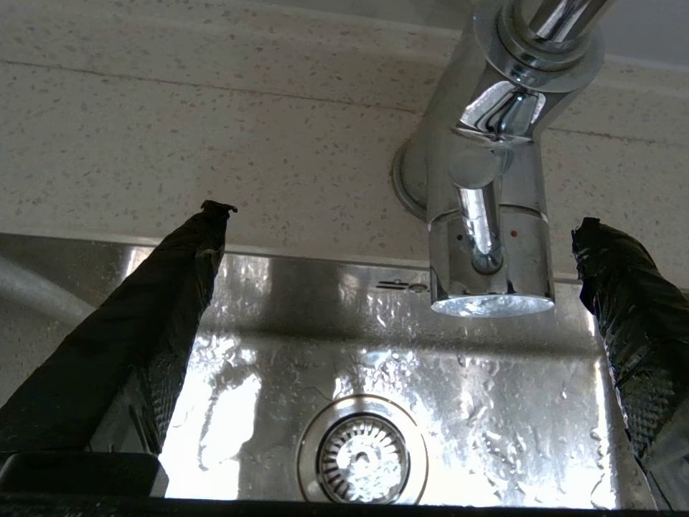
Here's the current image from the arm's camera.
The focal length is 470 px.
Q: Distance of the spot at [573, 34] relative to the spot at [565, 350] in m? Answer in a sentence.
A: The real-world distance between the spot at [565, 350] and the spot at [573, 34] is approximately 0.350 m.
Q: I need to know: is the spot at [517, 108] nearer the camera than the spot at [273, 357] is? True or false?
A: true
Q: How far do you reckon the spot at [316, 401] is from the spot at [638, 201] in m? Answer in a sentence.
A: From the spot at [316, 401] to the spot at [638, 201] it is 0.292 m.
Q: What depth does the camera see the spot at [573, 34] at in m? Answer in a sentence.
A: The depth at the spot at [573, 34] is 0.152 m.
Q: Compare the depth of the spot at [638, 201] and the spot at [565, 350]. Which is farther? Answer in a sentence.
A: Comparing how far the spot at [638, 201] and the spot at [565, 350] are from the camera, the farther is the spot at [565, 350].
